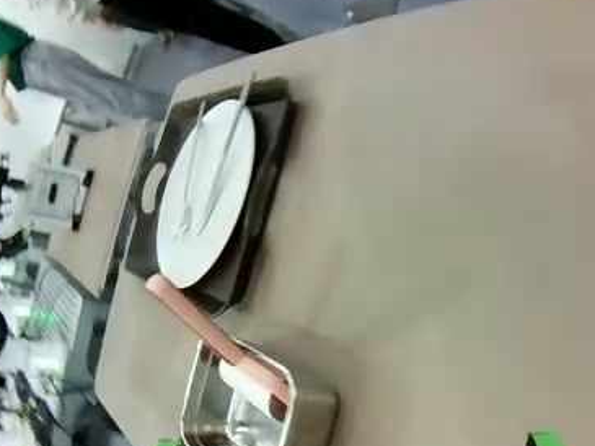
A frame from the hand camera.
The image puts point (498,363) at a depth of 368 millimeters.
Between point (530,337) and point (411,326), the distance is 108 millimeters.
The distance separating point (498,363) and point (30,114) is roughly 3848 millimeters.
The distance between the lens and point (530,337) is 353 millimeters.
Of point (74,184) and point (103,248), the one with the larger depth is point (74,184).
Of point (411,326) and point (475,391), the more remote from the camera is point (411,326).
In the real scene, point (103,248) and point (74,184) are separated by 635 millimeters, point to point.
From the lens, point (30,114) is about 3613 millimeters away.
